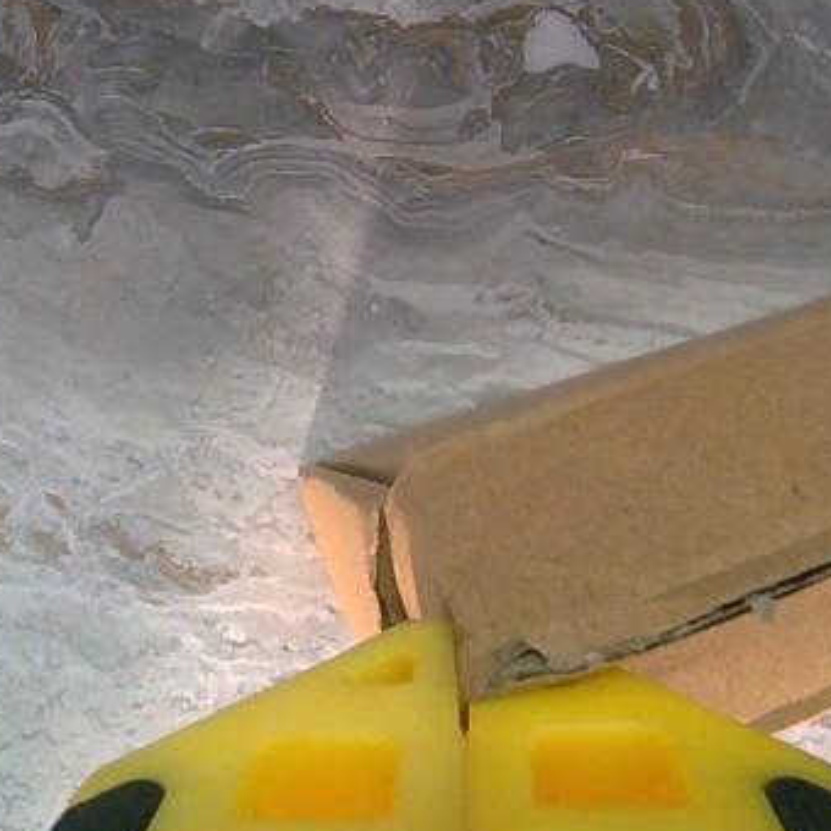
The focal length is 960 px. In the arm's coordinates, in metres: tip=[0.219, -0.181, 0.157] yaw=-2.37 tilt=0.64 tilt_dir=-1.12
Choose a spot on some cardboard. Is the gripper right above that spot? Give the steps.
Cardboard: at (788, 509)
Spot straight below the gripper: (328, 557)
Error right in the image ~ 0.037 m
Error up in the image ~ 0.015 m
Image right, in the arm's axes = (cos(yaw), sin(yaw)) = (cos(-2.37), sin(-2.37)) = (-0.717, -0.697)
Image up, in the arm's axes = (-sin(yaw), cos(yaw)) = (0.697, -0.717)
Move = error right * image right + error up * image up = 0.037 * (-0.717, -0.697) + 0.015 * (0.697, -0.717) = (-0.016, -0.037) m
New position = tip + move = (0.219, -0.181) + (-0.016, -0.037) = (0.203, -0.218) m
Distance to move = sqrt((-0.016)**2 + (-0.037)**2) = 0.040 m
Lined up (within 0.02 m)? 0.040 >= 0.02, so no
